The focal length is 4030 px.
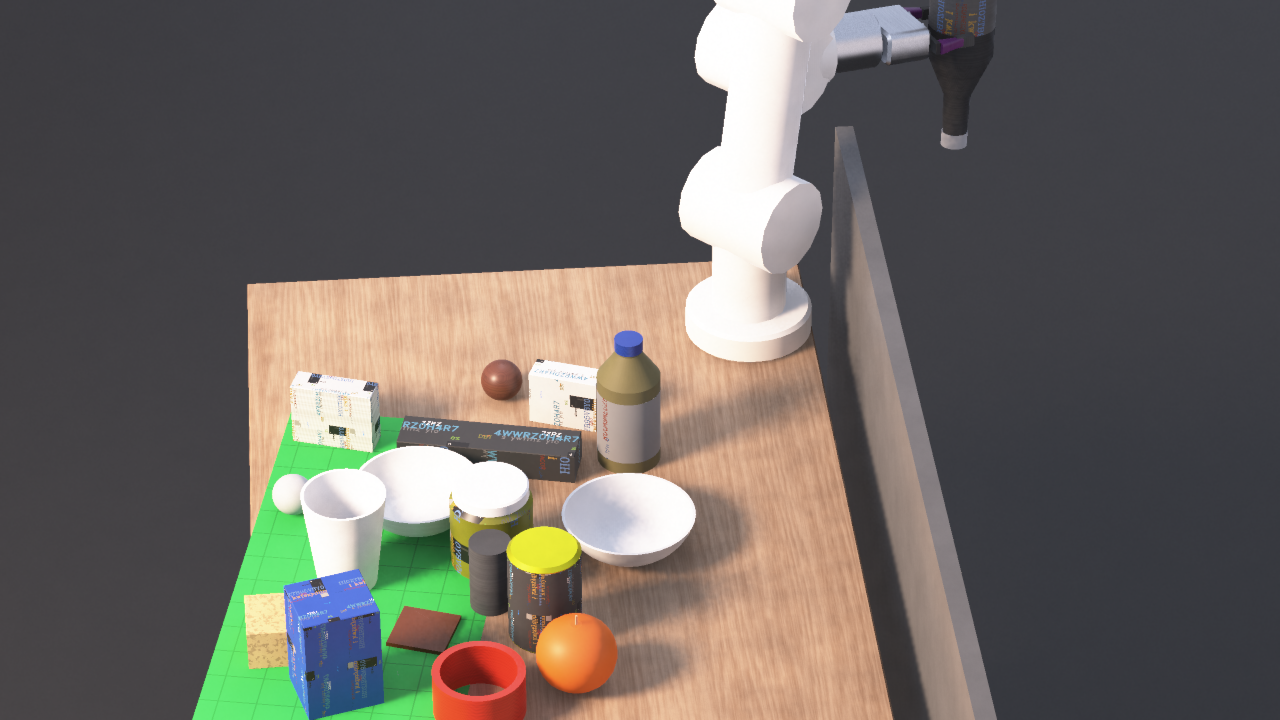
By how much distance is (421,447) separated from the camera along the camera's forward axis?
4.225 meters

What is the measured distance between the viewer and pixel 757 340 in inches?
173.33

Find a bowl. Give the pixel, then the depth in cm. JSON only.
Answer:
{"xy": [628, 518], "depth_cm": 418.7}

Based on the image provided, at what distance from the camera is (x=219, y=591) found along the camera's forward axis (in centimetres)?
530.1

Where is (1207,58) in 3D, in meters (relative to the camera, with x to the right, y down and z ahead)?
(0.900, -0.478, 6.397)

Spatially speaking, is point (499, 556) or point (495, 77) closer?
point (499, 556)

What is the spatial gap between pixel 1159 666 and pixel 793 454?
3.487 ft

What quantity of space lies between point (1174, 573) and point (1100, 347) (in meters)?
0.519

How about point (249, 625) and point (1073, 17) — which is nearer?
point (249, 625)

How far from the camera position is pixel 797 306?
4.450 meters

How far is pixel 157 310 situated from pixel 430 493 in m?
1.687

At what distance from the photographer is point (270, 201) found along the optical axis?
6061 mm

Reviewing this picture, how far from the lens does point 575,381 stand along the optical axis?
4288 millimetres

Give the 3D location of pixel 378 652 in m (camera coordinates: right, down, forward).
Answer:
(-0.254, 0.284, 3.916)

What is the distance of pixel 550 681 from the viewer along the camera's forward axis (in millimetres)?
3945

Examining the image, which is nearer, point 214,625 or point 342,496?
point 342,496

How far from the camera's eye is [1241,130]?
6.223m

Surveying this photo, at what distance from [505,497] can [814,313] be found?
181.5cm
